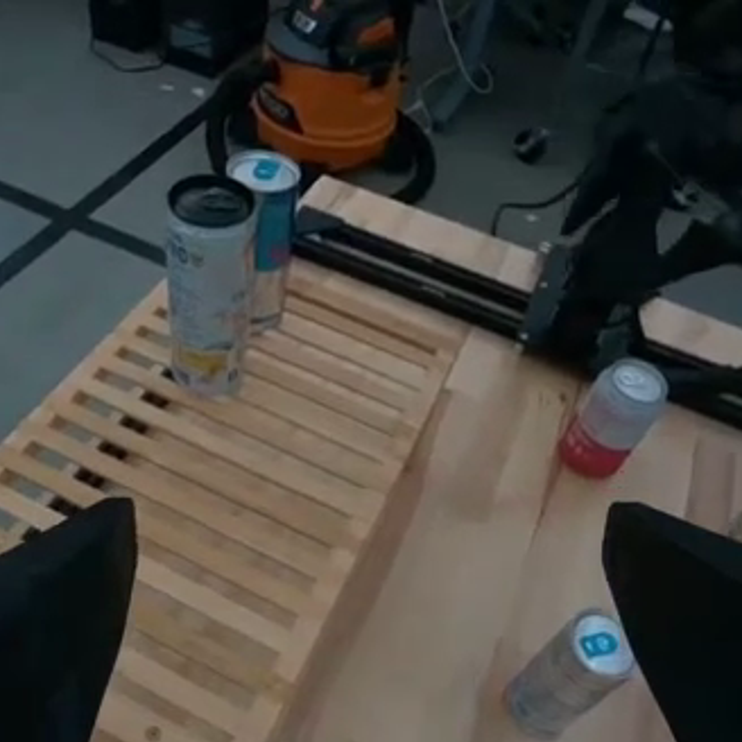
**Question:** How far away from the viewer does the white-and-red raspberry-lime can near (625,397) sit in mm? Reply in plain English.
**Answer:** The camera sees the white-and-red raspberry-lime can near (625,397) at a depth of 677 mm.

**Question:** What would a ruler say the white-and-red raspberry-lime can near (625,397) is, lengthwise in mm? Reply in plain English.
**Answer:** The length of the white-and-red raspberry-lime can near (625,397) is about 128 mm.

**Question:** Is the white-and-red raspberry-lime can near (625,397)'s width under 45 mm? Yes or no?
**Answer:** No.

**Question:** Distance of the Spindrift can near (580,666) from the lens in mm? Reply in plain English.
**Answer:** In this image, the depth of the Spindrift can near (580,666) is roughly 497 mm.

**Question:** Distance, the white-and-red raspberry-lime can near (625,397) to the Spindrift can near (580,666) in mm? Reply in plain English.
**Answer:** The straight-line distance between the white-and-red raspberry-lime can near (625,397) and the Spindrift can near (580,666) is 281 mm.

